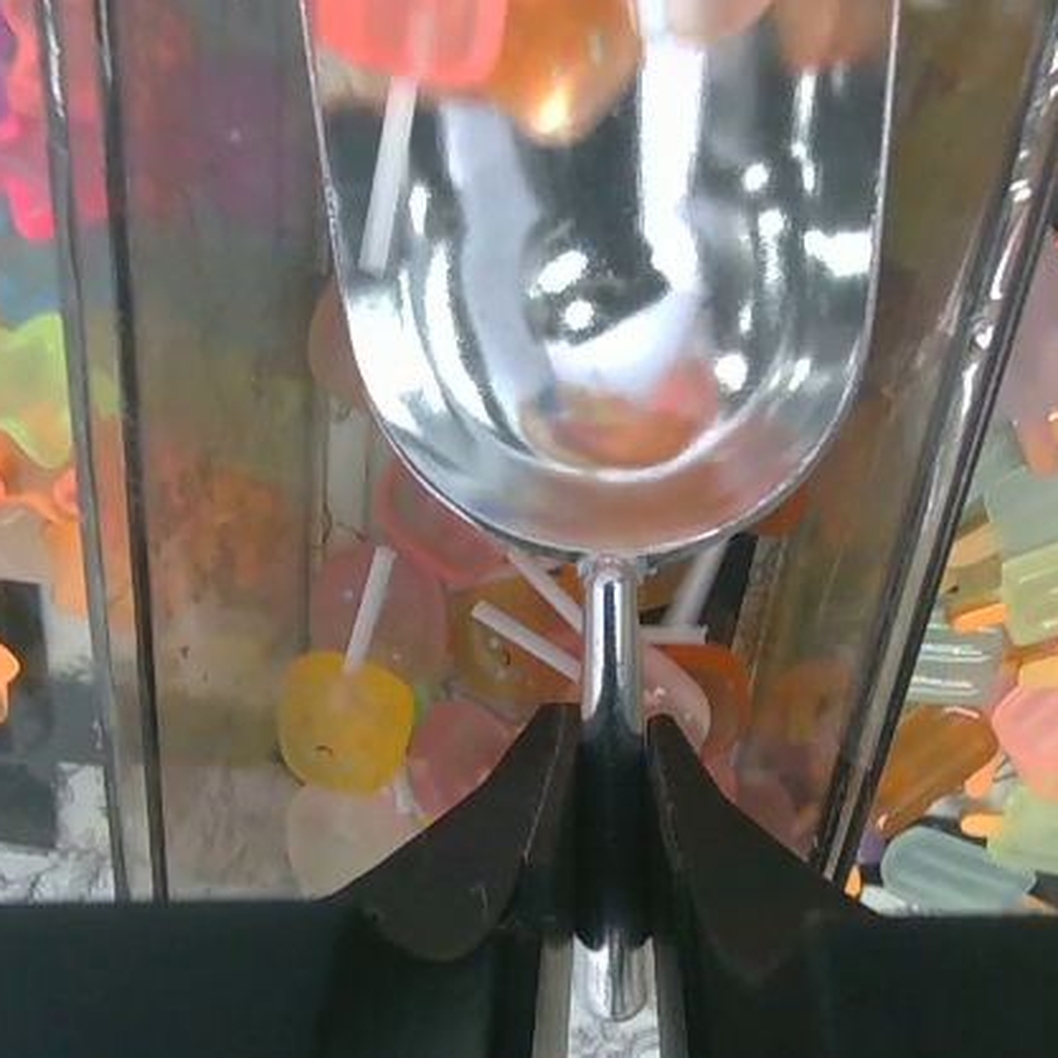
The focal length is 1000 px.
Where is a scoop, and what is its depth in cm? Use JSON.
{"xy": [561, 293], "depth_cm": 11.6}
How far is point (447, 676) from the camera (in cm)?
15.8
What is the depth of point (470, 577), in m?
0.154
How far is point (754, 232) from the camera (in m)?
0.113
